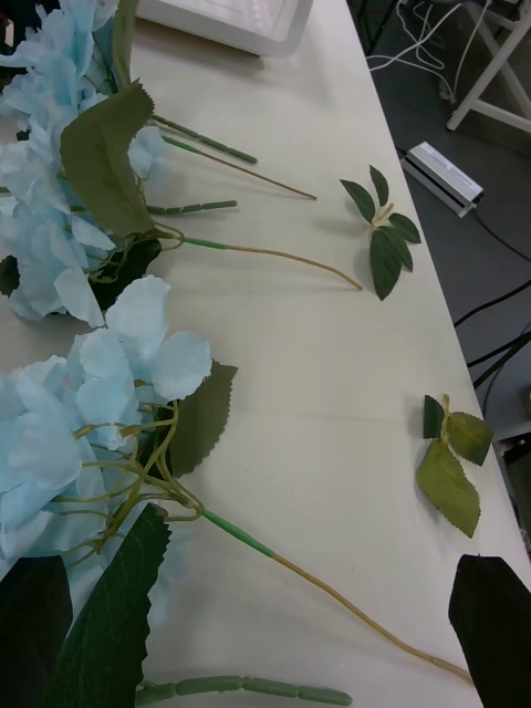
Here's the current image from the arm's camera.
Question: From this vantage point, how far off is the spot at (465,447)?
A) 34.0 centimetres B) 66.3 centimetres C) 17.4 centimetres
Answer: A

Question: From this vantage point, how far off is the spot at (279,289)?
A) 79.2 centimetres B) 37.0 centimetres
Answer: B

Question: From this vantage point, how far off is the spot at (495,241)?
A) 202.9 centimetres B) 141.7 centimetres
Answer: A

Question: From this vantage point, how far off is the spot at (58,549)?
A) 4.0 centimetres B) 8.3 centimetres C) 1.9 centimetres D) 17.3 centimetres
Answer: D

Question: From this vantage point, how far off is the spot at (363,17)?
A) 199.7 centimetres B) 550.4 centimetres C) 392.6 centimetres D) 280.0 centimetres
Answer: D

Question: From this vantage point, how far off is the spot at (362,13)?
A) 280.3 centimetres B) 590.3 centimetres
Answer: A

